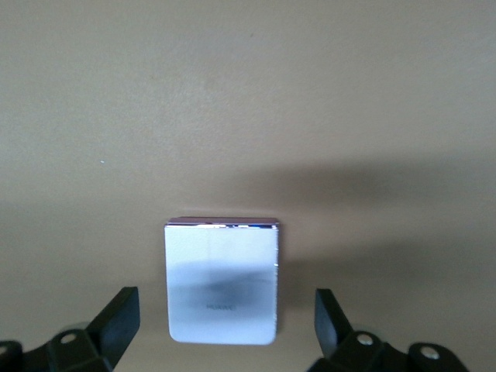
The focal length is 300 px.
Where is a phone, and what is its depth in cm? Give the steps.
Position in the image: (222, 283)
Edge pixels: (221, 218), (221, 343)
Size in the image = 343 - 218 = 125 px
True size ~ 8.7 cm
Depth = focal length * true size / size in the image = 300 * 8.7 / 125 = 20.9 cm
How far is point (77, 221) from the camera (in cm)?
22.0
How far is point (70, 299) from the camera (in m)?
0.230
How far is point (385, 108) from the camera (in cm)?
18.9
